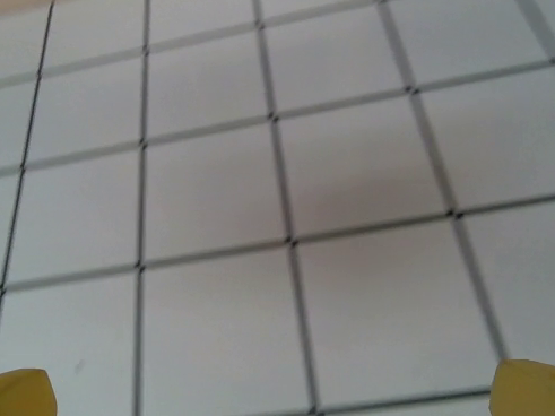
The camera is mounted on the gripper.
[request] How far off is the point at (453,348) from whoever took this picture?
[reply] 237 millimetres
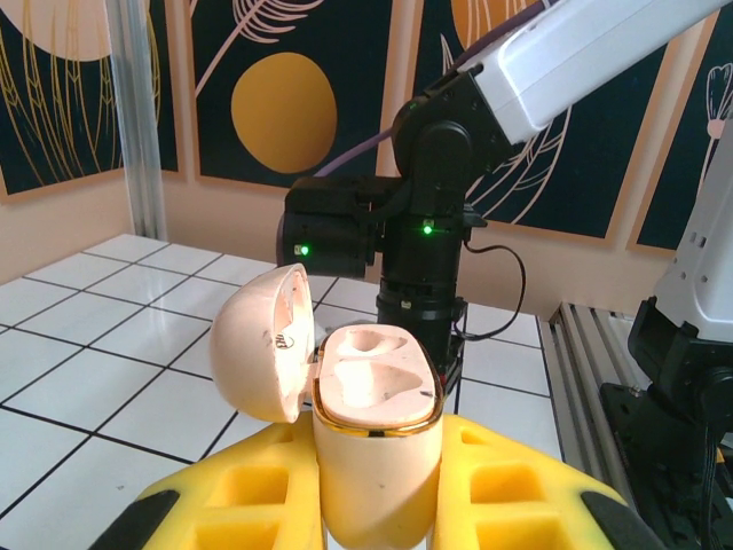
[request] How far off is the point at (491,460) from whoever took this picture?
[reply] 71 millimetres
